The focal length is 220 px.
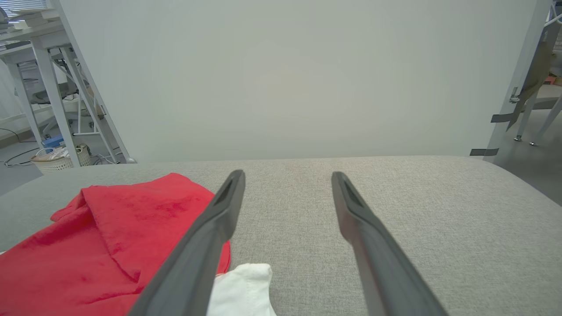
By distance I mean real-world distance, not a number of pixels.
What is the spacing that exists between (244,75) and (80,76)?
4.203ft

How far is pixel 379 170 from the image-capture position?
37.9 cm

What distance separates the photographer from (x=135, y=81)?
0.663 metres

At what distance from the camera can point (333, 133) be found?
1.995 ft

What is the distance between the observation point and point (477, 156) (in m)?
0.555

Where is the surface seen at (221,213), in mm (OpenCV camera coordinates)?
(-22, 21, 83)

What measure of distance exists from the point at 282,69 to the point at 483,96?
48.1 centimetres

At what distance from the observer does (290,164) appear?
436 mm

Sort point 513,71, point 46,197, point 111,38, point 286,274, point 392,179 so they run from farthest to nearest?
point 111,38, point 513,71, point 46,197, point 392,179, point 286,274

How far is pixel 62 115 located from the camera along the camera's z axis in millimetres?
1009

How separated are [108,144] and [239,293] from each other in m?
1.618

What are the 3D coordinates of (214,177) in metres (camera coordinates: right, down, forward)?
(-0.122, 0.034, 0.405)

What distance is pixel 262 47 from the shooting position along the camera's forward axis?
1.761 feet

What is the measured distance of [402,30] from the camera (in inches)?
17.95

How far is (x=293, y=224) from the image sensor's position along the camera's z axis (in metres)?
0.276

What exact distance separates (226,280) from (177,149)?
2.237 feet

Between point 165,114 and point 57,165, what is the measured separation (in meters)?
1.119

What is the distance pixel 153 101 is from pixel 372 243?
78.4 centimetres

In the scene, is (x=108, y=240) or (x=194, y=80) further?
(x=194, y=80)

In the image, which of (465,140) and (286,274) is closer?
(286,274)

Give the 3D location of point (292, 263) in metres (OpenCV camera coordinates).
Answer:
(0.014, 0.111, 0.228)

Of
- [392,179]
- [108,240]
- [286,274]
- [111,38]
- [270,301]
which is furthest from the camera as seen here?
[111,38]

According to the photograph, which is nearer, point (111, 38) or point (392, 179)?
point (392, 179)
